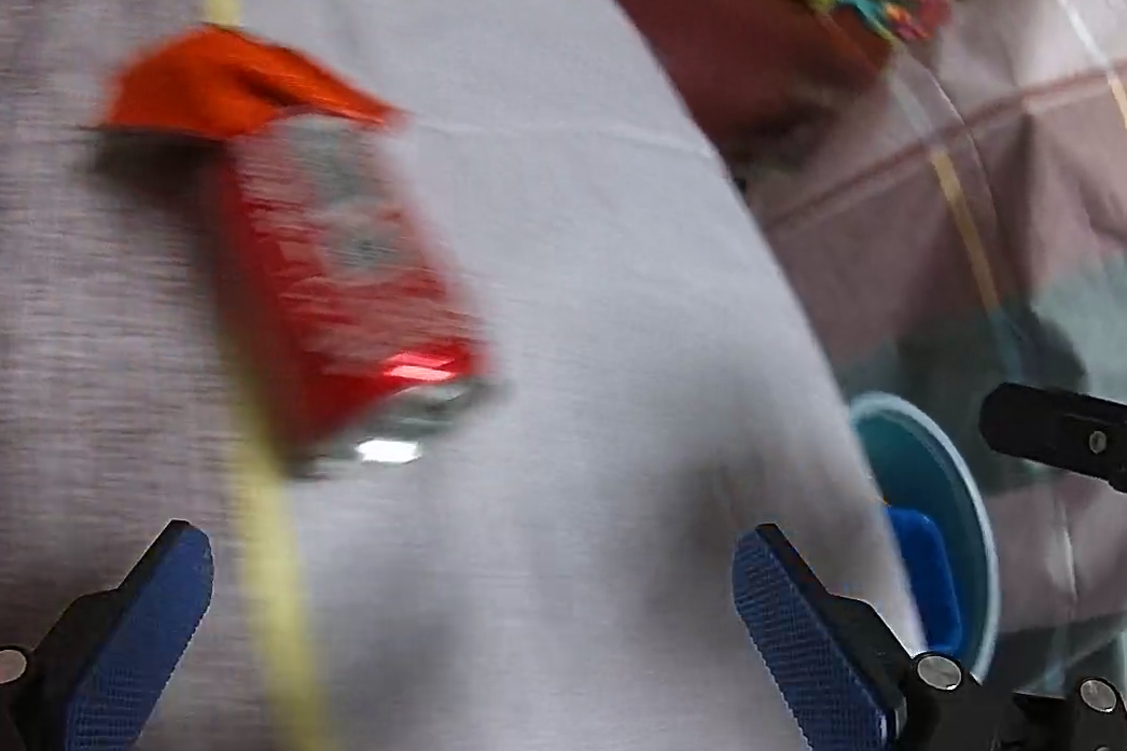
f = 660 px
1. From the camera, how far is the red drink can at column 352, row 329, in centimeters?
Around 15 centimeters.
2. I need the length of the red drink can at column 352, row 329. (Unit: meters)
Maybe 0.11 meters.
